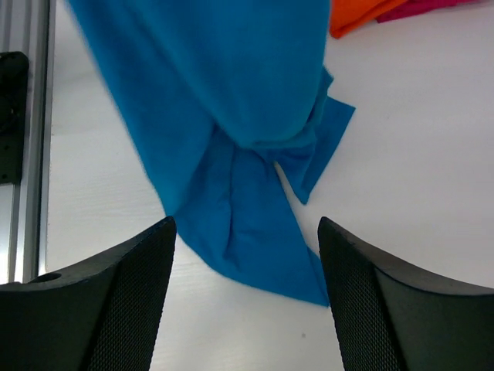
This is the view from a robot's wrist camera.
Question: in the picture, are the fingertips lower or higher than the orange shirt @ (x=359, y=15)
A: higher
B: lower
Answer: B

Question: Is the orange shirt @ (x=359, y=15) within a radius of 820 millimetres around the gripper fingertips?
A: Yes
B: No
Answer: A

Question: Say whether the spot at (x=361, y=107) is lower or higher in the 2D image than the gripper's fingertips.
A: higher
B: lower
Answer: A

